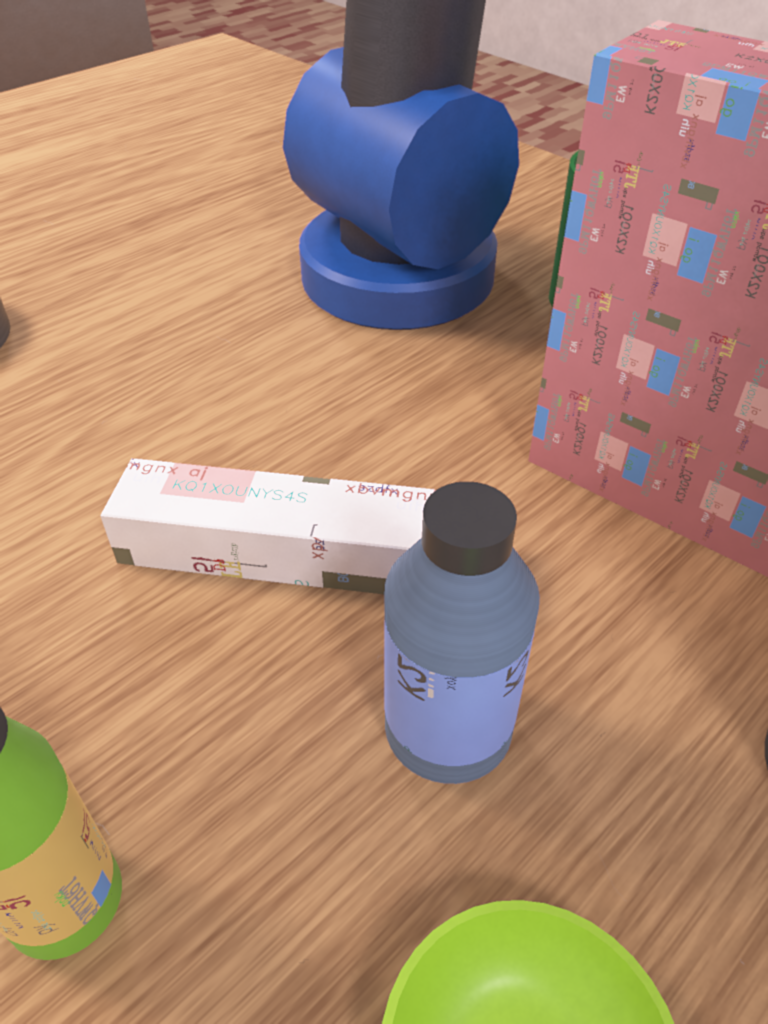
less depth (the box at pixel <262, 524> vs the bottle at pixel <458, 636>)	The bottle.
lens-to-point <426, 718> distance	31 centimetres.
estimated depth of point <652, 323>	37 centimetres.
point <556, 341> compared to point <577, 127>, nearer	Point <556, 341>.
nearest pick (point <625, 106>, point <235, 530>)	Point <625, 106>.
